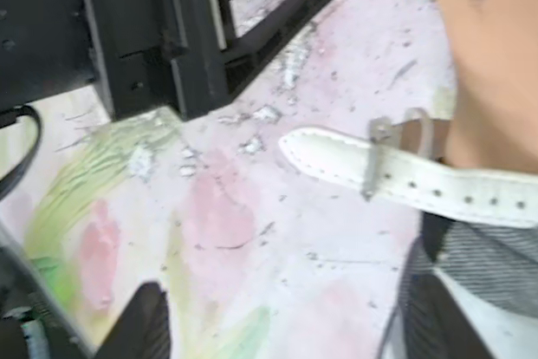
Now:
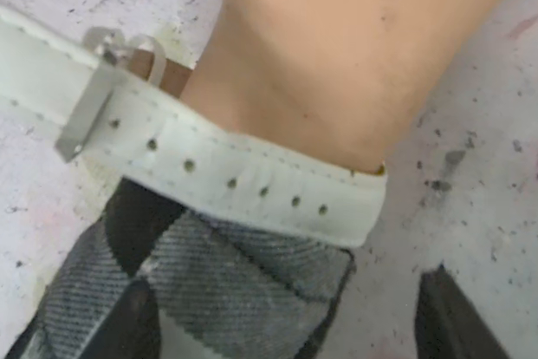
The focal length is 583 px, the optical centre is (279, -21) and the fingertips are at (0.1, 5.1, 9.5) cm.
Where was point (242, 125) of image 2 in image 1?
[474, 160]
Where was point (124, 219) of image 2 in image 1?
[428, 231]
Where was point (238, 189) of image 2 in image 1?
[475, 203]
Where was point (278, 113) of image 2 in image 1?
[501, 146]
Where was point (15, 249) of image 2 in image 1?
[389, 259]
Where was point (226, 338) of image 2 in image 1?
[499, 297]
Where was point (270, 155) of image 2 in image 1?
[491, 178]
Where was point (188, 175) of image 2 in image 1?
[439, 199]
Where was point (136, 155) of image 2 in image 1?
[405, 192]
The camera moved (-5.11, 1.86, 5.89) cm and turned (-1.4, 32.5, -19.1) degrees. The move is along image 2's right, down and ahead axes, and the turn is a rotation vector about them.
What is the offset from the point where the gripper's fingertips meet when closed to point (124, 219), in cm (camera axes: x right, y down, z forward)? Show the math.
Same point in image 1: (428, 231)
Lens distortion: small
Corrected for the turn = (428, 231) rotated by (1.4, -32.5, 19.1) degrees = (-2, 207)
Parallax in x = -2 - 124 = -126 px
Pixels from centre = -2 - 279 = -281 px
Depth = (focal length · move right - pixels from centre · move ahead) / parallax = (583 · (-5.11) - (-281) · 5.89) / (-126) = (-2979.13 - (-1655.09)) / (-126) = -1324.04 / (-126) = 10.5 cm
Right of the camera ≈ -2.8 cm
Down from the camera ≈ 4.0 cm
Offset = (right, down, depth) - fingertips = (-2.8, 4.0, 10.5) - (0.1, 5.1, 9.5) = (-2.9, -1.1, 1.0) cm
Between the fingers? maybe
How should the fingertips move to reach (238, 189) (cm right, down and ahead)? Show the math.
Same point in image 1: (475, 203)
Lens distortion: small
Corrected for the turn = (475, 203) rotated by (1.4, -32.5, 19.1) degrees = (57, 185)
Parallax in x = 57 - 238 = -181 px
Pixels from centre = 57 - 279 = -222 px
Depth = (focal length · move right - pixels from centre · move ahead) / parallax = (583 · (-5.11) - (-222) · 5.89) / (-181) = (-2979.13 - (-1307.58)) / (-181) = -1671.55 / (-181) = 9.2 cm
Right of the camera ≈ -0.6 cm
Down from the camera ≈ 3.1 cm
Offset = (right, down, depth) - fingertips = (-0.6, 3.1, 9.2) - (0.1, 5.1, 9.5) = (-0.7, -2.0, -0.3) cm
Between the fingers? no
